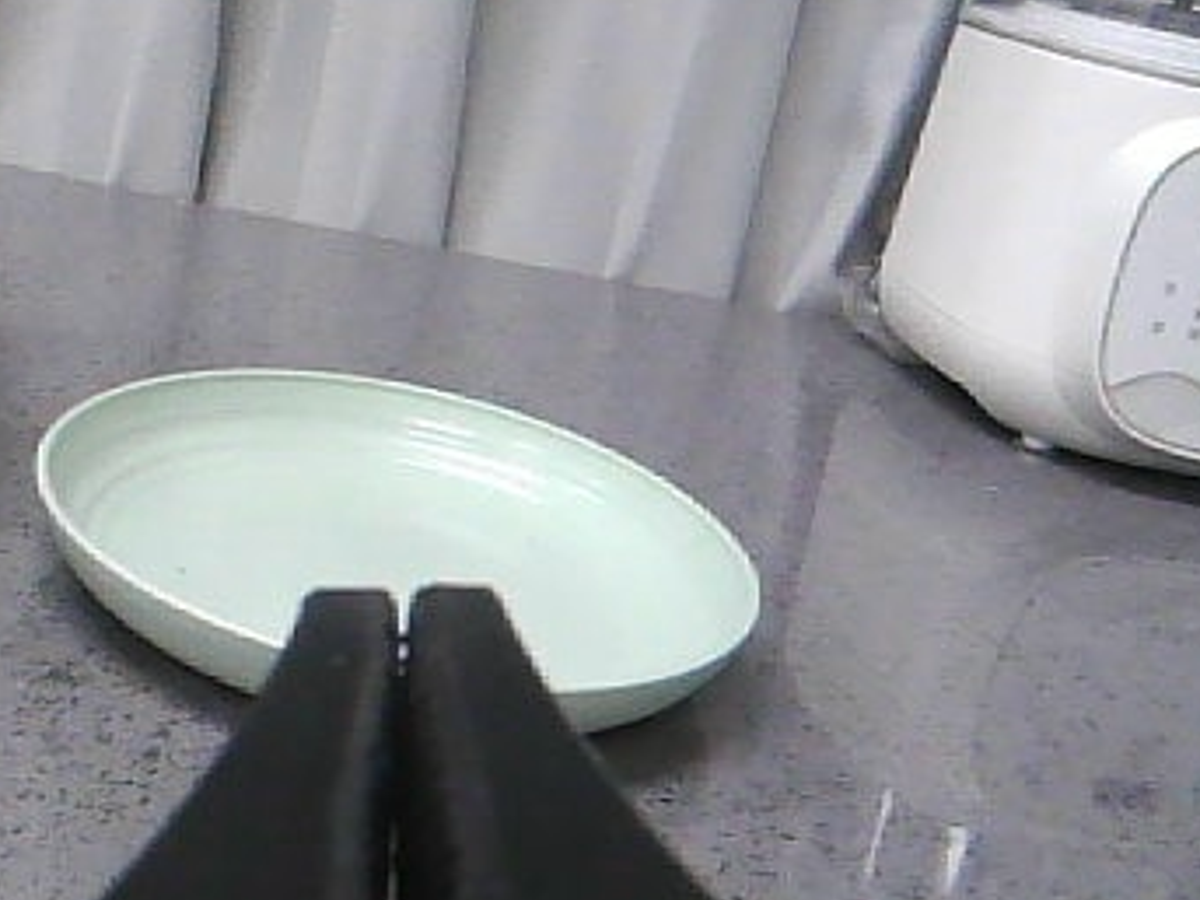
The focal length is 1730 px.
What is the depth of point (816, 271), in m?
0.897
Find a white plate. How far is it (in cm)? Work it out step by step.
Position in the image: (218, 495)
Endpoints: (45, 503), (757, 584)
Apparent span = sqrt((757 - 45)**2 + (584 - 503)**2) = 717 px
Real span ~ 19.2 cm
Depth = focal length * real span / apparent span = 1730 * 19.2 / 717 = 46.3 cm
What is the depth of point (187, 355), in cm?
65.2
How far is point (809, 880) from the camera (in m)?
0.390
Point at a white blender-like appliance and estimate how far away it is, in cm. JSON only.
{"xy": [1184, 243], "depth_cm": 67.9}
